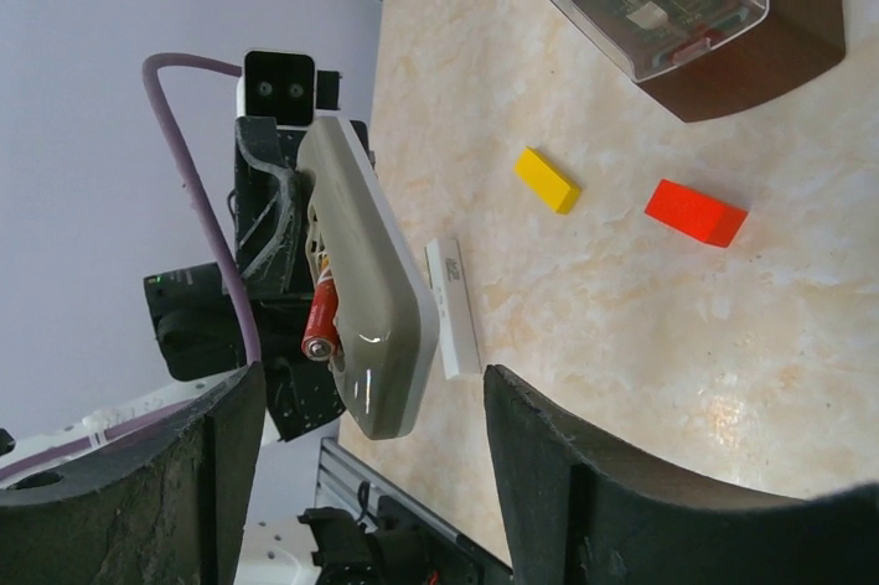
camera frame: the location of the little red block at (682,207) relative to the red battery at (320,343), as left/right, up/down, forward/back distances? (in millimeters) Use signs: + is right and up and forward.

(207, 72, 186)

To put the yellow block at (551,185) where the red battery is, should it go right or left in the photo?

left

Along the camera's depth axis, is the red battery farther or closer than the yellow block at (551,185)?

closer

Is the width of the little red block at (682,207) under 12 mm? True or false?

False.

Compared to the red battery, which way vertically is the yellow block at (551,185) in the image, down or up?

up

